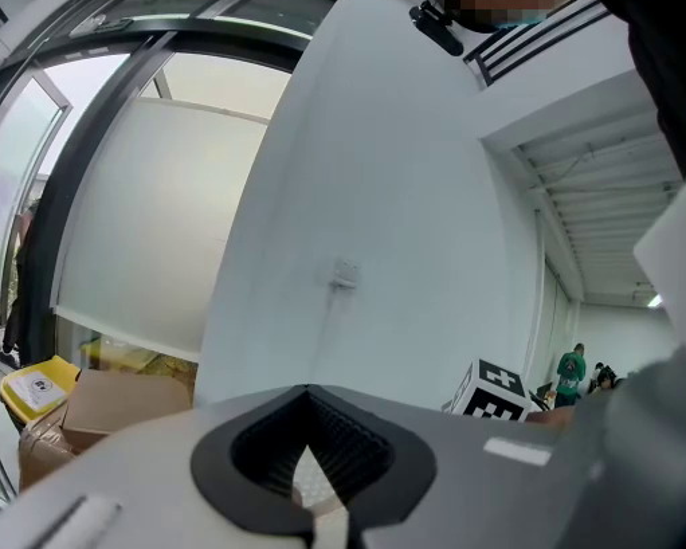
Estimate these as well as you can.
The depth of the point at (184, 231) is 72 cm.
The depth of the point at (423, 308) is 82 cm.
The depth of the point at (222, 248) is 79 cm.
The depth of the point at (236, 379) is 49 cm.
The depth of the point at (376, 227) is 72 cm.
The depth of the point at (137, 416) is 23 cm.
